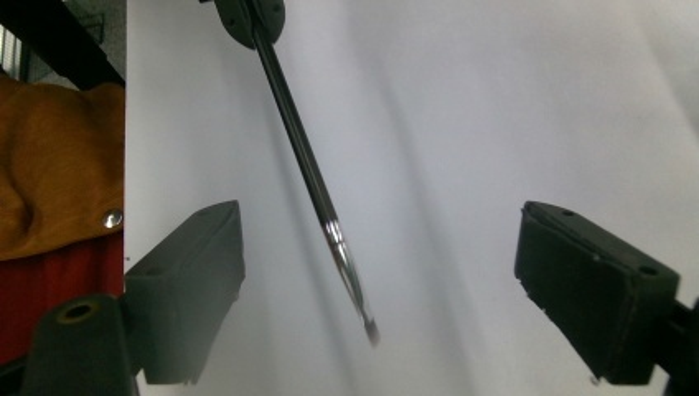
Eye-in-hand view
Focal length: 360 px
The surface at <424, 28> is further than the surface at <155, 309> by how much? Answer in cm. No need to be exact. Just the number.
14
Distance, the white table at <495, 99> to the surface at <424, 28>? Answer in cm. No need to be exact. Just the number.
6
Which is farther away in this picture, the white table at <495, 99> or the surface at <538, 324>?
white table at <495, 99>
